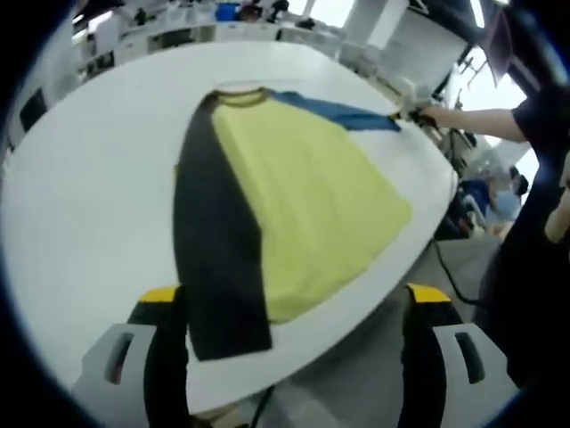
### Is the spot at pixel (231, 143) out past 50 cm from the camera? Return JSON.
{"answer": false}

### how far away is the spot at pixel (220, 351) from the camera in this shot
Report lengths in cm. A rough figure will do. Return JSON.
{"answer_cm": 15}

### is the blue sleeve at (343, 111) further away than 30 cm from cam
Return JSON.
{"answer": true}

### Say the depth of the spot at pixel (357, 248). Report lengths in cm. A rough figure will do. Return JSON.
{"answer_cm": 25}

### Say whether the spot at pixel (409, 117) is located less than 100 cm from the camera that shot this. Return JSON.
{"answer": true}

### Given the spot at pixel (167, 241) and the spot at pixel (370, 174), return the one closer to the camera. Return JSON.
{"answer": "spot at pixel (167, 241)"}

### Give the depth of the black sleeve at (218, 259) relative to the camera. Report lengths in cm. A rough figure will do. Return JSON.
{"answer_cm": 19}

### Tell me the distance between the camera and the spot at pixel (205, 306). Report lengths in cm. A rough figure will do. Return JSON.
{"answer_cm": 17}

